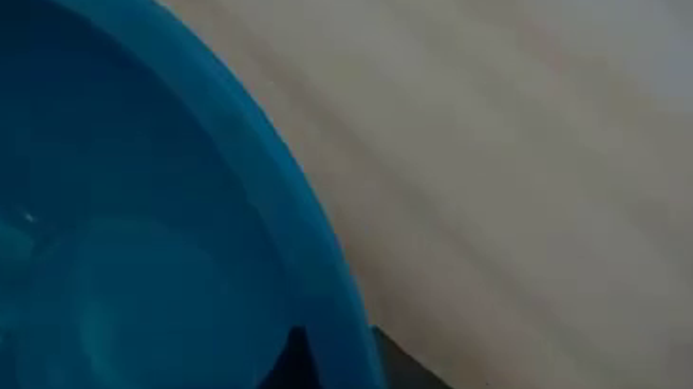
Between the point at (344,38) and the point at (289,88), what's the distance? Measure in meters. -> 0.023 meters.
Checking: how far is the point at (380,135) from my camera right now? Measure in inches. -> 7.5 inches.
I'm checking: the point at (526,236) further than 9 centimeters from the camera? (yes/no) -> Yes.
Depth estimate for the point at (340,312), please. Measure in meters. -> 0.089 meters.
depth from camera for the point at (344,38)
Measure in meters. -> 0.195 meters.
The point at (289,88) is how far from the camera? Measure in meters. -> 0.192 meters.
